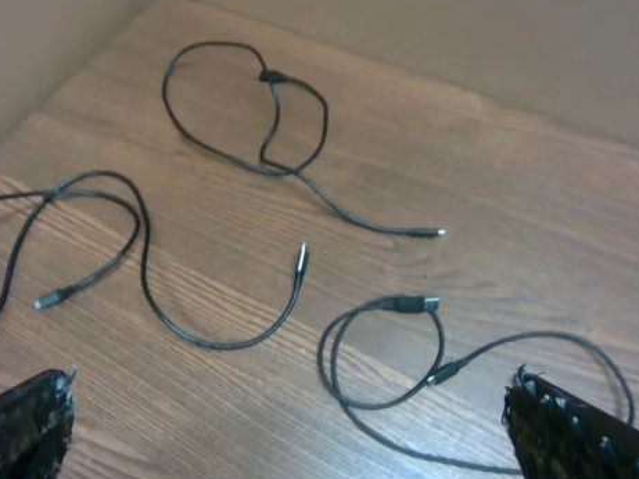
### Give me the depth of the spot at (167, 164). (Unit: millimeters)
Approx. 509mm.

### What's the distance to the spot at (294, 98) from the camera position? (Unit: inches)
Approx. 22.4in.

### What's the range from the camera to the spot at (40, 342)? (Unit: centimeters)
Approx. 40.1cm.

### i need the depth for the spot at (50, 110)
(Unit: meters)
Approx. 0.543m.

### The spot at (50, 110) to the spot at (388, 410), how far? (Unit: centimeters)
Approx. 52.5cm.

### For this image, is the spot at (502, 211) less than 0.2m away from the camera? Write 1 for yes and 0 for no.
0

